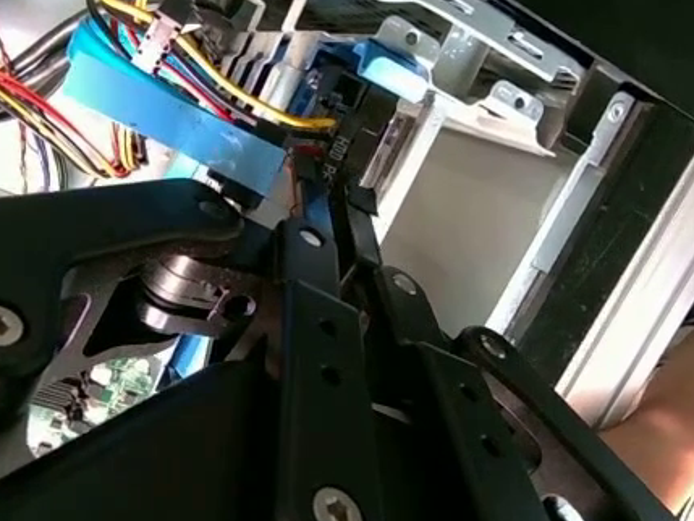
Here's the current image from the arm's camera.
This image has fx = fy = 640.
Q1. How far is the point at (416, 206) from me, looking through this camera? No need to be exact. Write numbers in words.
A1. two hundred eighty-nine millimetres

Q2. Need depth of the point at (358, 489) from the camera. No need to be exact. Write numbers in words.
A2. sixty-nine millimetres

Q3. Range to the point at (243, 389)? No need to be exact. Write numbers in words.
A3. eighty-five millimetres

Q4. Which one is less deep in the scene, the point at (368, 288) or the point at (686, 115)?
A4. the point at (368, 288)

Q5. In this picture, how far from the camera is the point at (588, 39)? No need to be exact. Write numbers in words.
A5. one hundred fifty-nine millimetres

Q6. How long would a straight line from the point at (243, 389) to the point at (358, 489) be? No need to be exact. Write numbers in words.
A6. twenty-three millimetres

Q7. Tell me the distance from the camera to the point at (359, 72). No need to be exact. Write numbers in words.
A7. one hundred fifty-seven millimetres

